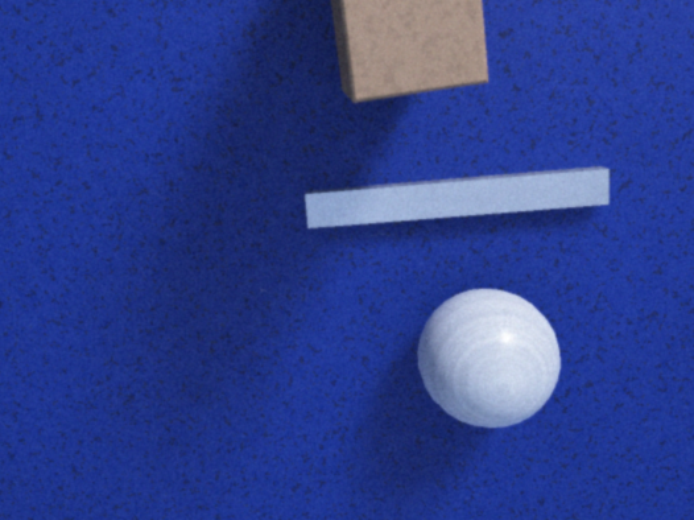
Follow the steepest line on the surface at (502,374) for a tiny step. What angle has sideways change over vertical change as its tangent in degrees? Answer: Approximately 81 degrees
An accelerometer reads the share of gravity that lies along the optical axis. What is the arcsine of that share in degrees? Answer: Approximately 75 degrees
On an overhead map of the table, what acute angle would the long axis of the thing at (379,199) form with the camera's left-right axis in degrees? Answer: Approximately 4 degrees
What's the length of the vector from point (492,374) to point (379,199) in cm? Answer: Approximately 8.5 cm
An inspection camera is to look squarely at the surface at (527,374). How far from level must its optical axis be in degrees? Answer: Approximately 68 degrees
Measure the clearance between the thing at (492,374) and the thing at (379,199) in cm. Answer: Approximately 3.2 cm
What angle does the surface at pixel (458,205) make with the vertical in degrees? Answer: Approximately 90 degrees
